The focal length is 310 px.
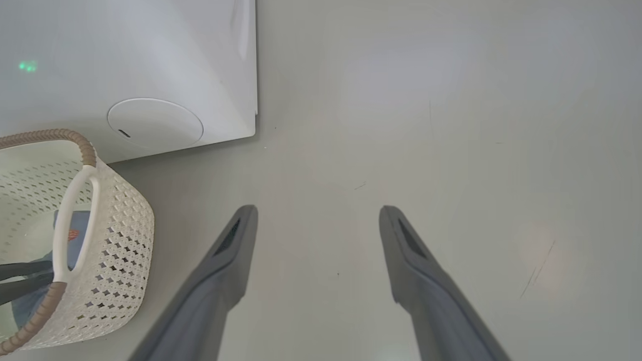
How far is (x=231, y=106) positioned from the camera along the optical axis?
365 millimetres

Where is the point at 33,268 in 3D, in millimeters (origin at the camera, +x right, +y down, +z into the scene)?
(-344, 106, 345)

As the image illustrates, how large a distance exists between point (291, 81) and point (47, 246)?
0.431 meters

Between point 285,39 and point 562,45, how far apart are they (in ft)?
1.356

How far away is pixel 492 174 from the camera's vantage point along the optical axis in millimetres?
365

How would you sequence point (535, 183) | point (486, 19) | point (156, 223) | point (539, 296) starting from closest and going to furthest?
1. point (539, 296)
2. point (535, 183)
3. point (156, 223)
4. point (486, 19)

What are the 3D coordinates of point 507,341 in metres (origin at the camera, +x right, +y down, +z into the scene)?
(0.178, 0.153, 0.300)

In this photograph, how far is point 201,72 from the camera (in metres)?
0.305

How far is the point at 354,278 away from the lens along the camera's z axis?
0.343 m

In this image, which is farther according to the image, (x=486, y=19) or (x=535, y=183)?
(x=486, y=19)

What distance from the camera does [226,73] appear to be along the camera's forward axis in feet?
1.114

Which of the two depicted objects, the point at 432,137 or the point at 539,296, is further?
the point at 432,137

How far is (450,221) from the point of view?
1.153 feet

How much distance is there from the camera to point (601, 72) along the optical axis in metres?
0.397

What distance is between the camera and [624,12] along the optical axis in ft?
1.408

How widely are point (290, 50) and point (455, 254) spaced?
388 millimetres

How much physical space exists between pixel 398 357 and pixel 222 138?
333 millimetres

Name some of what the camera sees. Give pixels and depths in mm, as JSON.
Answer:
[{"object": "round cover cap", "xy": [154, 122], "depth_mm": 368}, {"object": "white boxy washing machine", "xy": [95, 34], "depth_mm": 247}]
